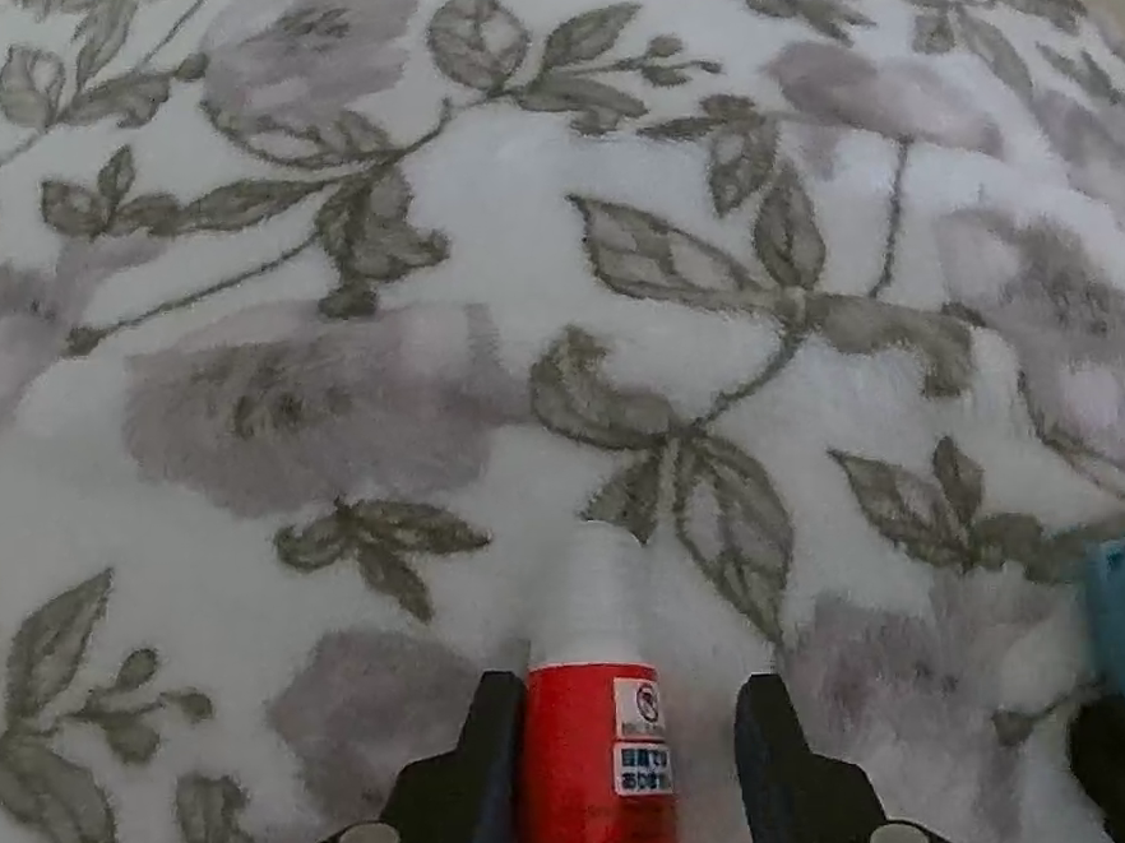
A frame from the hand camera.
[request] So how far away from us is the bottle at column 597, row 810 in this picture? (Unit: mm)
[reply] Its depth is about 101 millimetres.
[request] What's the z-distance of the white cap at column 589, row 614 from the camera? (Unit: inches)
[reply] The depth is 4.5 inches.
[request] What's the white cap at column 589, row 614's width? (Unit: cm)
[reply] Close to 1.5 centimetres.
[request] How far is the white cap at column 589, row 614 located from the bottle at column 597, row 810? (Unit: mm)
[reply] About 29 millimetres apart.
